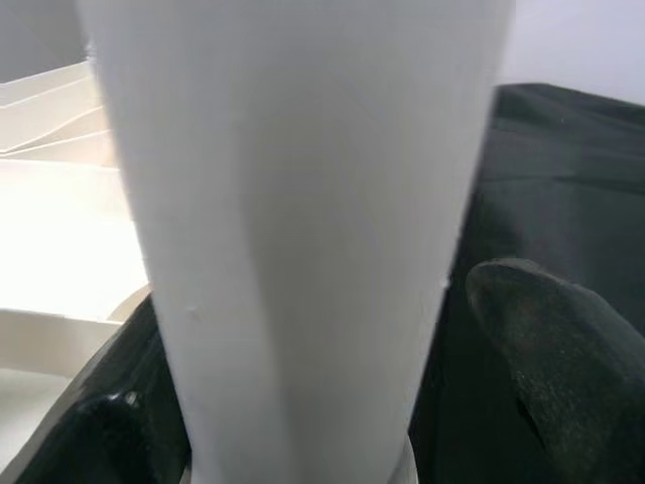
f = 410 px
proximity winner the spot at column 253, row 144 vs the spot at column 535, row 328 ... the spot at column 253, row 144
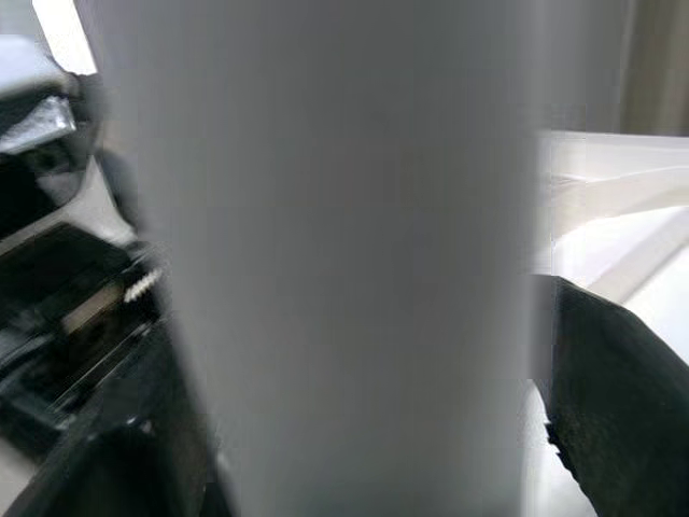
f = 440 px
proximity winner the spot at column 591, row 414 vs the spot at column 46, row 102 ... the spot at column 591, row 414
